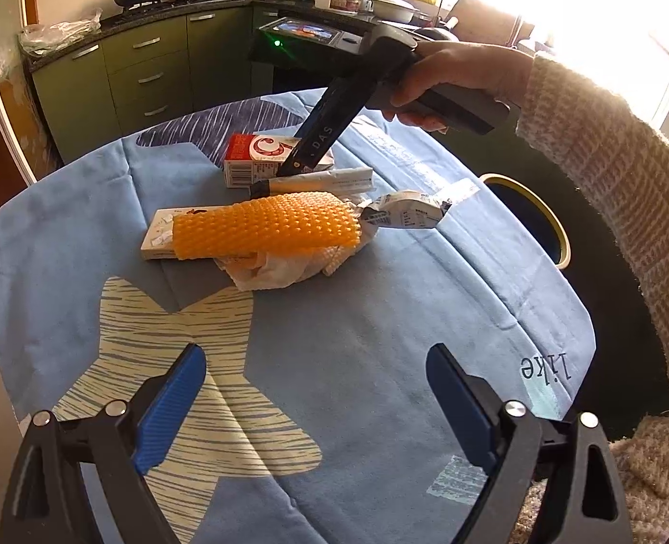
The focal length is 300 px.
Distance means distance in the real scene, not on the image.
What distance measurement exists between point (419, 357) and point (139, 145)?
0.396 meters

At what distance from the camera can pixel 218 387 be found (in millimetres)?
190

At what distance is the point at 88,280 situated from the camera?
207mm

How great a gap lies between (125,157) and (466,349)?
17.11 inches

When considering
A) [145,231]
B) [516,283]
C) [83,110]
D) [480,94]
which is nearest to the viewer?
[480,94]

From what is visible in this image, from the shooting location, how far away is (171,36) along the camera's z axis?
39.33 inches

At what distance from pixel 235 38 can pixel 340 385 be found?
1873 millimetres

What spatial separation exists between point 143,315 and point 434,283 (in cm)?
26.5

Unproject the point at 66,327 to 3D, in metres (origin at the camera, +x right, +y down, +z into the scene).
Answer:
(-0.236, 0.051, 0.178)

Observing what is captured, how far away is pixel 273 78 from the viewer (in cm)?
139.1

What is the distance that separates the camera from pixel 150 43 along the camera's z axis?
3.115 feet

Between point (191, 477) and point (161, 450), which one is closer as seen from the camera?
point (161, 450)

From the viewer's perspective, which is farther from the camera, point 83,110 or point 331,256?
point 83,110

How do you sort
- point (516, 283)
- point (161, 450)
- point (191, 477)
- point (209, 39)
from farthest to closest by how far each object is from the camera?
point (209, 39)
point (516, 283)
point (191, 477)
point (161, 450)

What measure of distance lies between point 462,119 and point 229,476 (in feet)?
1.093

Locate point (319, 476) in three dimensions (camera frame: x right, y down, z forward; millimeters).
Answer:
(-8, 141, 168)

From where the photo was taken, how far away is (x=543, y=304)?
0.289m

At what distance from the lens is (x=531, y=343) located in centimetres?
25.7

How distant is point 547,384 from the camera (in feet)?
0.764

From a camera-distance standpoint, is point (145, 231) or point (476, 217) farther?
point (476, 217)

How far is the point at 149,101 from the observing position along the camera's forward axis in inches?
48.12

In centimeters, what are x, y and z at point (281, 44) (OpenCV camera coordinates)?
(-3.6, -16.5, 16.4)

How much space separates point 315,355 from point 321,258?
0.078 m
